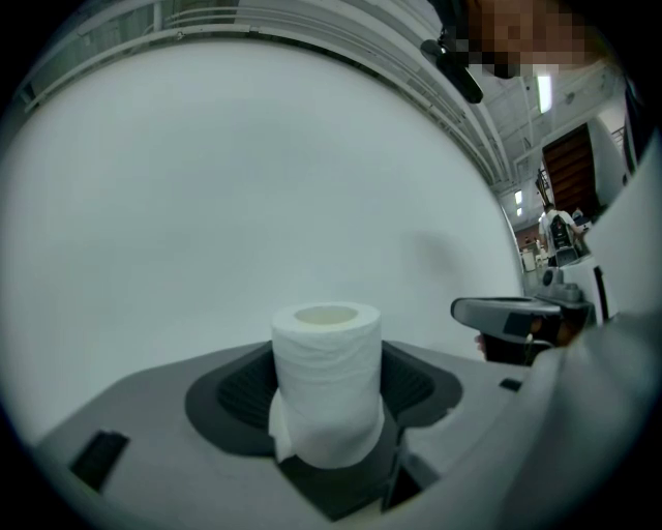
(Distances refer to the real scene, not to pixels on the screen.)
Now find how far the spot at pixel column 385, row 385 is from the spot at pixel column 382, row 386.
The distance from the spot at pixel column 382, row 386 to the spot at pixel column 385, row 385 is 0.005 m.
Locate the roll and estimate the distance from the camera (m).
column 327, row 362, 0.072 m
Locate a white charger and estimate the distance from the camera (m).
The camera can't see the white charger from here.
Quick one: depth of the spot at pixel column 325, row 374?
Measured from the camera, the spot at pixel column 325, row 374 is 0.074 m away.
